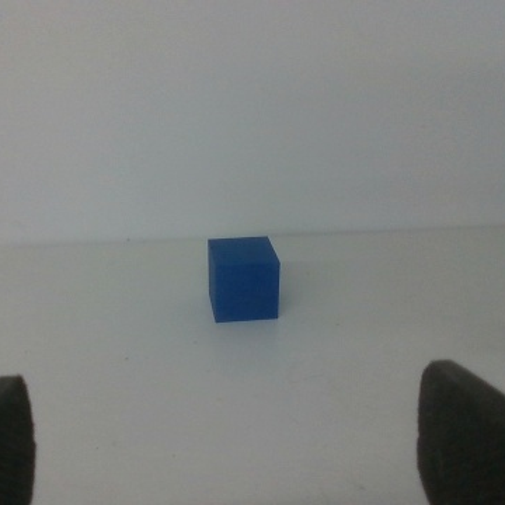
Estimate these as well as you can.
Confirm or deny: the blue cube is wider than 100 mm. Format: JSON
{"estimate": false}
I'd like the distance from the camera to the blue cube. (Unit: millimetres) Format: JSON
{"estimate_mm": 487}
